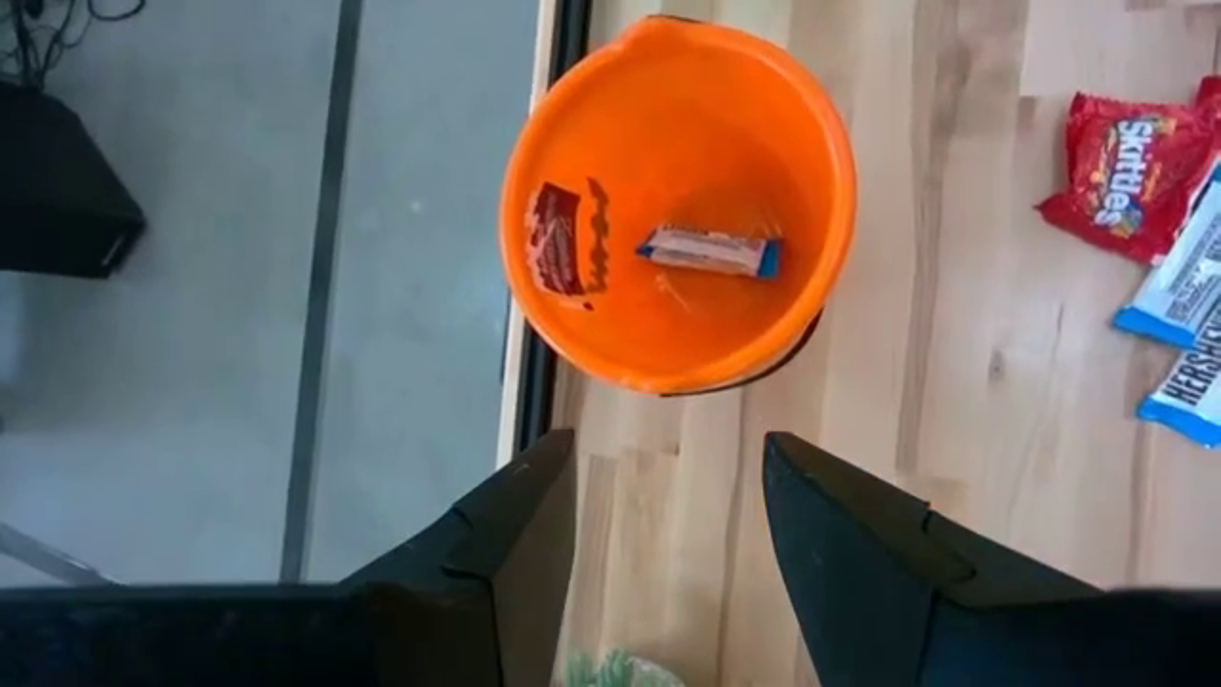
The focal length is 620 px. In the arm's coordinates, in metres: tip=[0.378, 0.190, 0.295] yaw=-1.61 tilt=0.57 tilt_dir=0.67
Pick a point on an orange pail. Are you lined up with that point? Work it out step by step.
Orange pail: at (683, 134)
Going straight down, the gripper lands at: (818, 411)
Gap right in the picture ≈ -0.064 m
Gap up in the picture ≈ 0.159 m
Picture right, in the arm's axes = (cos(yaw), sin(yaw)) = (cos(-1.61), sin(-1.61)) = (-0.039, -0.999)
Picture up, in the arm's axes = (-sin(yaw), cos(yaw)) = (0.999, -0.039)
Move = gap right · picture right + gap up · picture up = -0.064 · (-0.039, -0.999) + 0.159 · (0.999, -0.039) = (0.161, 0.058) m
New position = tip + move = (0.378, 0.190) + (0.161, 0.058) = (0.539, 0.248) m
Distance to move = √(0.161² + 0.058²) = 0.171 m
Lined up (within 0.02 m)? 0.171 ≥ 0.02, so no
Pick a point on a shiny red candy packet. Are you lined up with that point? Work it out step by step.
Shiny red candy packet: at (1138, 144)
Going straight down, the gripper lands at: (818, 411)
Gap right in the picture ≈ 0.162 m
Gap up in the picture ≈ 0.139 m
Picture right, in the arm's axes = (cos(yaw), sin(yaw)) = (cos(-1.61), sin(-1.61)) = (-0.039, -0.999)
Picture up, in the arm's axes = (-sin(yaw), cos(yaw)) = (0.999, -0.039)
Move = gap right · picture right + gap up · picture up = 0.162 · (-0.039, -0.999) + 0.139 · (0.999, -0.039) = (0.133, -0.167) m
New position = tip + move = (0.378, 0.190) + (0.133, -0.167) = (0.511, 0.023) m
Distance to move = √(0.133² + (-0.167)²) = 0.213 m
Lined up (within 0.02 m)? 0.213 ≥ 0.02, so no
